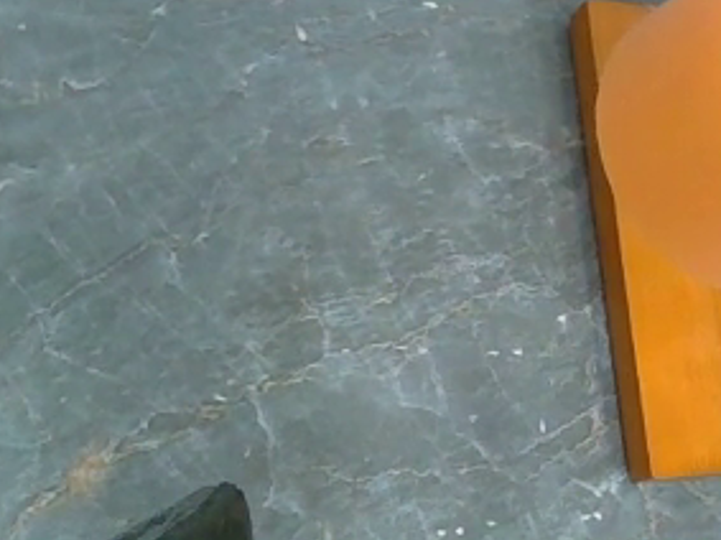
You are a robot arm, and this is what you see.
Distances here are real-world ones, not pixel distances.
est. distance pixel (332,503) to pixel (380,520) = 2.0 centimetres
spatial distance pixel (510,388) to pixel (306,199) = 10.9 centimetres
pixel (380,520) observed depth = 41.5 centimetres
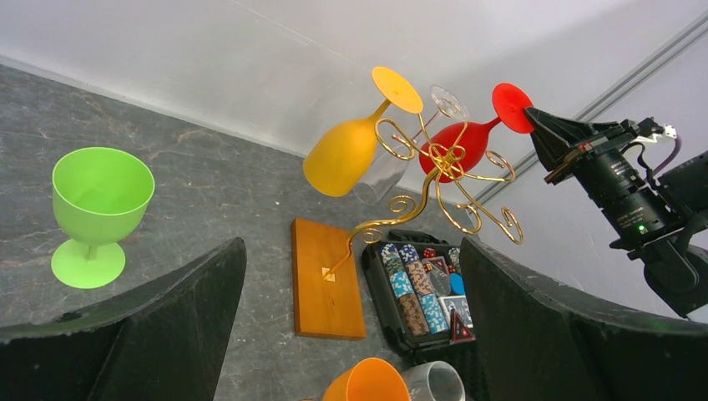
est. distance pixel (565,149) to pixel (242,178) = 52.7 centimetres
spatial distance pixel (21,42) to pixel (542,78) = 97.0 centimetres
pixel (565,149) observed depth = 43.5 centimetres
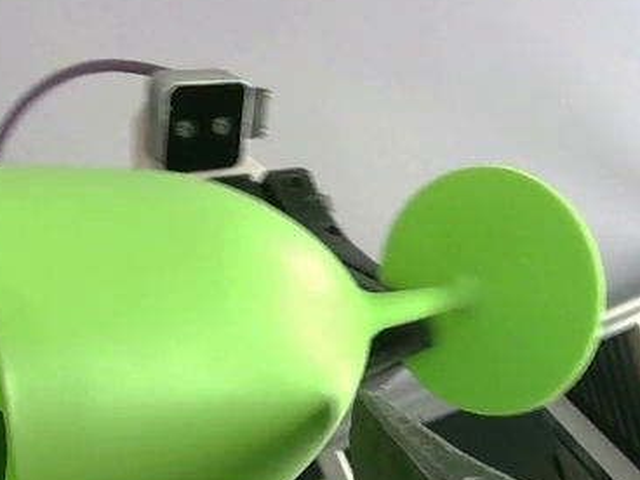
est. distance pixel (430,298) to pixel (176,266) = 11.2 centimetres
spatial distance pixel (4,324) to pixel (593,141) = 85.5 centimetres
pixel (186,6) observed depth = 73.9 centimetres
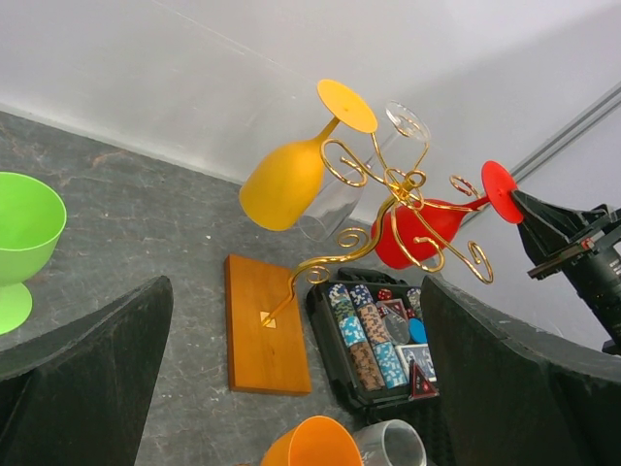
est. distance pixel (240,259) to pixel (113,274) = 19.2 centimetres
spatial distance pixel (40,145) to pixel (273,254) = 39.6 centimetres
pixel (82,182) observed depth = 60.6 centimetres
